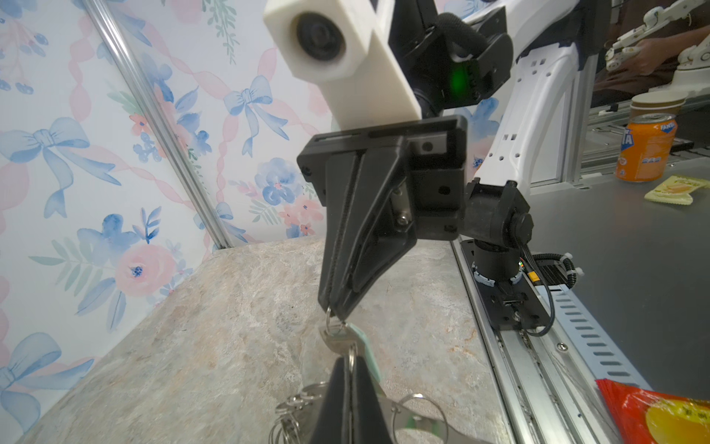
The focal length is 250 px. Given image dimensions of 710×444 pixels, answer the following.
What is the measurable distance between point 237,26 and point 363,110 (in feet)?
2.04

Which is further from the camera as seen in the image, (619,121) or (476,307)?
(619,121)

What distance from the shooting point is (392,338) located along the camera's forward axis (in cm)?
36.7

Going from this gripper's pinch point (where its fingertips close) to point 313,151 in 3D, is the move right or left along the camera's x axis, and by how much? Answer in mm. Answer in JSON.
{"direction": "left", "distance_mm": 23}

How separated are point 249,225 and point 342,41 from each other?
80.2 cm

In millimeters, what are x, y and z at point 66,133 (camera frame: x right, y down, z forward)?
(-599, -184, 524)

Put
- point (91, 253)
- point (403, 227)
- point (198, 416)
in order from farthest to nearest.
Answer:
point (91, 253), point (198, 416), point (403, 227)

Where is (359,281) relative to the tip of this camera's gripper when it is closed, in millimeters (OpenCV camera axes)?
(4, -24, 30)

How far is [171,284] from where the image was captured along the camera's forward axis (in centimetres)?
68.8

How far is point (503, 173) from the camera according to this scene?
0.33 meters

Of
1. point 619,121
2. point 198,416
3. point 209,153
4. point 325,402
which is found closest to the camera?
point 325,402

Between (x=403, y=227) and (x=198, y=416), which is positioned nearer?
(x=403, y=227)

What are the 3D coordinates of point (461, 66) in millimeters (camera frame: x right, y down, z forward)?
(91, -122, 203)

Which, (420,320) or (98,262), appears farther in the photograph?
(98,262)

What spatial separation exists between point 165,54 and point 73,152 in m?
0.30

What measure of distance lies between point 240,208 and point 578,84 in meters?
0.89

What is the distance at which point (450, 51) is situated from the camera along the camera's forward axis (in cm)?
20.2

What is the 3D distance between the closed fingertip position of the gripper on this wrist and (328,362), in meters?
0.30

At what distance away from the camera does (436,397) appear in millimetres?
287

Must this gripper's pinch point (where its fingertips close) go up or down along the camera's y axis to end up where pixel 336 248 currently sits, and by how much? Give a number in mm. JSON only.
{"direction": "up", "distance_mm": 40}

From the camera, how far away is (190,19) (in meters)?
0.58

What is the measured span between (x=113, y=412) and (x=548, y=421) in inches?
23.46

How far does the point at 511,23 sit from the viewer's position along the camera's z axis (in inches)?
10.36

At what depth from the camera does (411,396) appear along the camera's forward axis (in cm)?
28.4

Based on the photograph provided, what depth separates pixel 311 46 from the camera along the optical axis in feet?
0.32

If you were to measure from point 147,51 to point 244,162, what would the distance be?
330mm

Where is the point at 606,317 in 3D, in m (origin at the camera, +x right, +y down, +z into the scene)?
(0.320, 0.107, 0.310)
